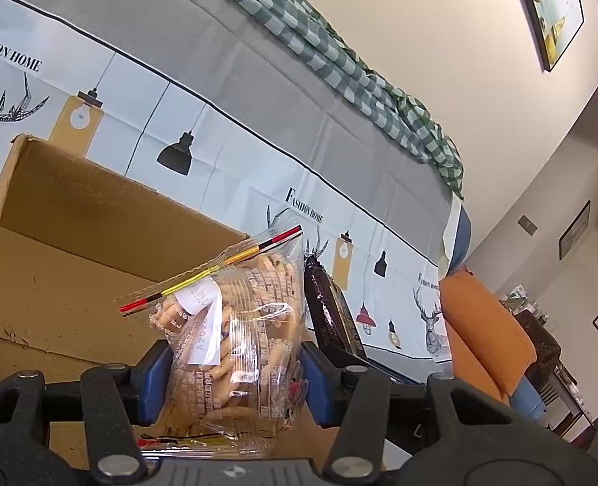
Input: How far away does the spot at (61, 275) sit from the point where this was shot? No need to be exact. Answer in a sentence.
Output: The depth is 33cm.
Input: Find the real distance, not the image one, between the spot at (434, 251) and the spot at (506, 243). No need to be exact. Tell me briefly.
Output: Close to 201cm.
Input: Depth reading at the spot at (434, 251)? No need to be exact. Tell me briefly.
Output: Depth: 127cm.
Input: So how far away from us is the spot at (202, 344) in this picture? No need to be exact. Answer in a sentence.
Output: I'd estimate 13cm.
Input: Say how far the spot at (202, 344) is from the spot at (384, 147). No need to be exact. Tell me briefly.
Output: About 88cm apart.
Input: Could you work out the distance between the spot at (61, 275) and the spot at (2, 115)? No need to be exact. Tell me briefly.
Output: About 27cm apart.
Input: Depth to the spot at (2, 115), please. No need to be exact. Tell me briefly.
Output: Around 40cm.
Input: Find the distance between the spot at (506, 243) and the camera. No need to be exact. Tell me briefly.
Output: Roughly 287cm from the viewpoint.
